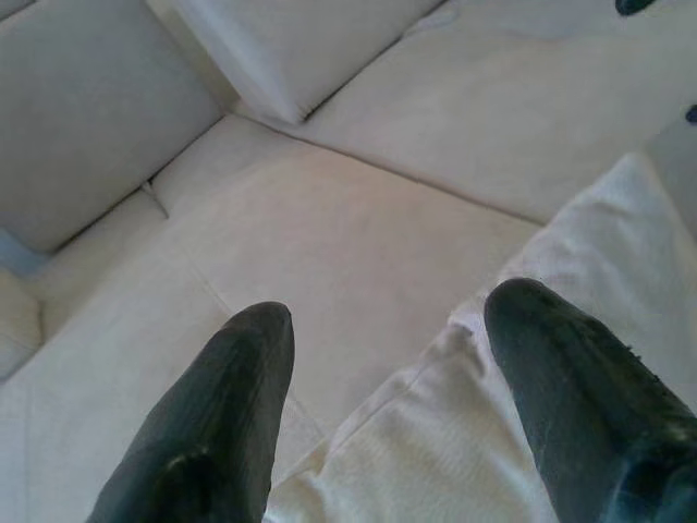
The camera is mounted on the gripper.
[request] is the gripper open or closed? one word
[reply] Open
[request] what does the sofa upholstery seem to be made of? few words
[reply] Soft fabric, maybe suede-like
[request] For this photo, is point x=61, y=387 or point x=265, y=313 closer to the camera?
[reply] point x=265, y=313
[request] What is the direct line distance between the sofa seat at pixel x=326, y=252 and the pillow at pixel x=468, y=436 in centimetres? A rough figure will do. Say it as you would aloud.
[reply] thirty-six centimetres
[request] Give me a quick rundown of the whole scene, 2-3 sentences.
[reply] The view is tilted and looks onto a light beige sofa with seat and back cushions. A cream cloth item that looks like a pillow sits at the lower right. Two dark gripper fingers reach in from the bottom edge.
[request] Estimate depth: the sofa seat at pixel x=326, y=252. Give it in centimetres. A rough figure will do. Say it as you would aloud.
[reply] fifty-four centimetres
